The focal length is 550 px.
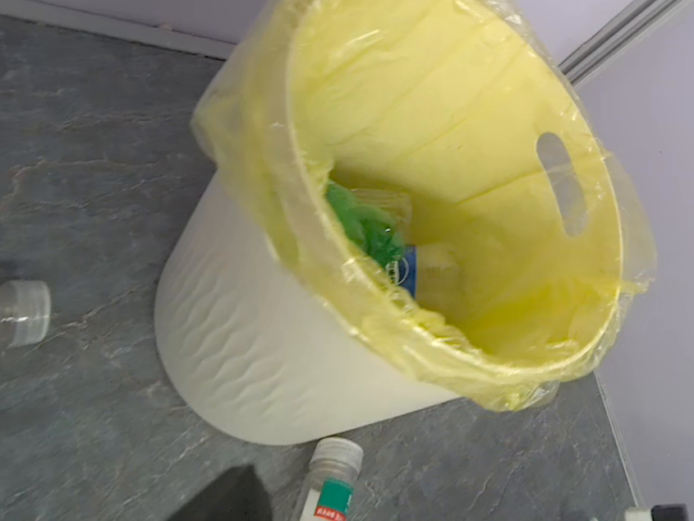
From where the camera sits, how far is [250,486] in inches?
4.21

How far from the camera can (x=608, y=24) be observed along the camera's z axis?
71.1cm

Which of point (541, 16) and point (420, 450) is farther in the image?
point (541, 16)

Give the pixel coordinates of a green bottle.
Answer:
(360, 219)

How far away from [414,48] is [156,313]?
283mm

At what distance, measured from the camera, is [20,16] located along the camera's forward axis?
22.41 inches

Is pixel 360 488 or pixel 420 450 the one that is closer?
pixel 360 488

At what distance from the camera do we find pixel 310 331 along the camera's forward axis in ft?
1.061

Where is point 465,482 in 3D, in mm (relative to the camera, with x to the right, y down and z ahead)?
(127, 217, 603)

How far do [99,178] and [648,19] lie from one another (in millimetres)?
653

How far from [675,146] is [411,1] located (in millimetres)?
478

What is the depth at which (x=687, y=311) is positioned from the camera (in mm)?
655

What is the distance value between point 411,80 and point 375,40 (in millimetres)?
59

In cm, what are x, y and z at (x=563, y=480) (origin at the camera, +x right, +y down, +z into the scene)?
(26.1, 25.1, 66.1)

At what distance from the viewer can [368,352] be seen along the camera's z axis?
0.303 m

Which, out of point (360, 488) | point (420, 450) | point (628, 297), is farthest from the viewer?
point (420, 450)

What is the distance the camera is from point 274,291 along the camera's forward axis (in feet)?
1.077

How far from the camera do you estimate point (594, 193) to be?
1.318 ft
